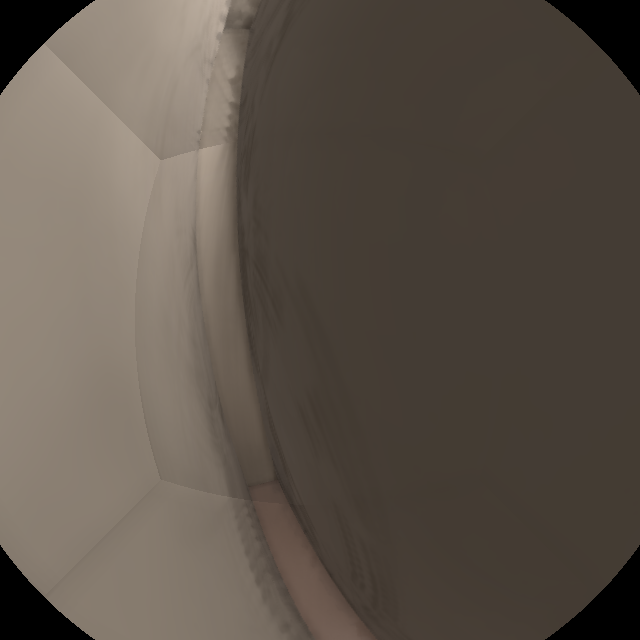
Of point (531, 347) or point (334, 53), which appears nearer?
point (531, 347)

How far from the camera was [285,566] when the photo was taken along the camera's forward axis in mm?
524

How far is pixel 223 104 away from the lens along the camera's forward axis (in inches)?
26.16

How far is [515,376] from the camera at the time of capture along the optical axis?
6.9 cm

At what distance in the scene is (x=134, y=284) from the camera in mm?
134

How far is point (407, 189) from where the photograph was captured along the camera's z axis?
0.349 ft

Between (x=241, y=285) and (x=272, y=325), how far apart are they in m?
0.478

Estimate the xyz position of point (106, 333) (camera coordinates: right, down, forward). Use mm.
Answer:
(-108, 7, 85)

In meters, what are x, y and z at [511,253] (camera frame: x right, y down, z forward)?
(0.072, -0.025, 0.066)

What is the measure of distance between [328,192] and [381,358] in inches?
5.55

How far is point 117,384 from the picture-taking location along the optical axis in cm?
8.7

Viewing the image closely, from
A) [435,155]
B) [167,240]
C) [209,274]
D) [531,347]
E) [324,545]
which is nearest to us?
[531,347]

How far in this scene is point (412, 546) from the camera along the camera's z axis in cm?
12.5

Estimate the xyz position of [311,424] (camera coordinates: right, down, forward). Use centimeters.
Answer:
(-1.2, 14.9, 31.5)

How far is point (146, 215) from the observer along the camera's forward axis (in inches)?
6.24

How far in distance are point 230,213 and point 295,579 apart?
1388 mm

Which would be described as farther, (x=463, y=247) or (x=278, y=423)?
(x=278, y=423)

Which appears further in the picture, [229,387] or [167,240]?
[229,387]

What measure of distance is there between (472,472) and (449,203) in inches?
5.24

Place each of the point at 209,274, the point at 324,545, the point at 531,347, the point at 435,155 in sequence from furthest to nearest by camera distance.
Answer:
1. the point at 209,274
2. the point at 324,545
3. the point at 435,155
4. the point at 531,347

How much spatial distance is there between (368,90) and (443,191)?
103 mm

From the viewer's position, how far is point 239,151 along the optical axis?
67.6 centimetres

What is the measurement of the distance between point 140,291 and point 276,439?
2.205 ft
